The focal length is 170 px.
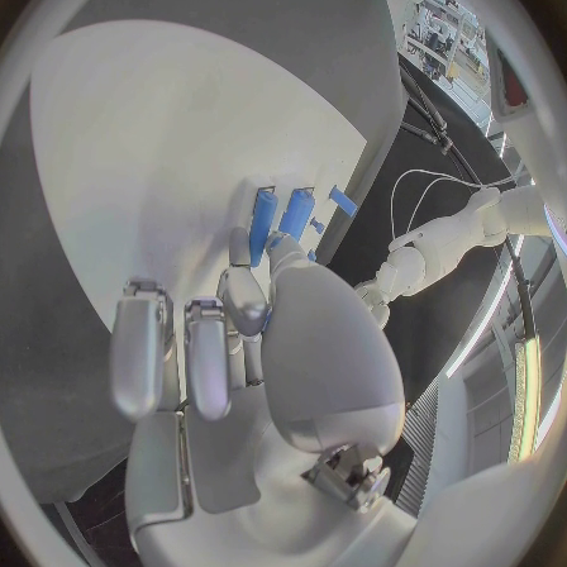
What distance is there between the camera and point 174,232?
8.8 centimetres

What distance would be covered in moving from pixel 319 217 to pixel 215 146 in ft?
0.707

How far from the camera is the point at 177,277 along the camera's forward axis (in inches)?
4.35

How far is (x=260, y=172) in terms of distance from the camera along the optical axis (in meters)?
0.117

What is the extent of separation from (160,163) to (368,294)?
437mm

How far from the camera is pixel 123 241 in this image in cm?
6.2

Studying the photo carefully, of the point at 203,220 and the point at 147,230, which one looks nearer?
the point at 147,230

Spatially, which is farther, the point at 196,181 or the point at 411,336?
the point at 411,336

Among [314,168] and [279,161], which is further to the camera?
[314,168]

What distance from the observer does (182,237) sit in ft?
0.314

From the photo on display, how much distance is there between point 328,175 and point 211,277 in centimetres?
18.0

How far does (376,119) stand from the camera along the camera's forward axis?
0.806 ft

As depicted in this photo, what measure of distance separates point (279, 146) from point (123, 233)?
0.373 feet

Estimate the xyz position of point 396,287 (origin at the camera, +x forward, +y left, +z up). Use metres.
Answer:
(0.341, -0.254, -0.008)

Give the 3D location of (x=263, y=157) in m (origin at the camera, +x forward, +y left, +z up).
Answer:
(0.112, 0.013, 0.073)

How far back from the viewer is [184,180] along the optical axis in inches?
2.97

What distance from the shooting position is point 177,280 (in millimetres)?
112

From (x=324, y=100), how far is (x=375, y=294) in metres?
0.355

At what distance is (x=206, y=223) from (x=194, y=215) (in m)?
0.012

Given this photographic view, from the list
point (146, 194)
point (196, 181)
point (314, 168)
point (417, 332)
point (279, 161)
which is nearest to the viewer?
point (146, 194)

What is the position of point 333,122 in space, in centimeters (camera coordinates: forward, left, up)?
(15.1, -5.6, 13.9)

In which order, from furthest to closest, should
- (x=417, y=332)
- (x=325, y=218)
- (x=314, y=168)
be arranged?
(x=417, y=332) > (x=325, y=218) > (x=314, y=168)

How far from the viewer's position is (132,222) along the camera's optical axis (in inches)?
2.46
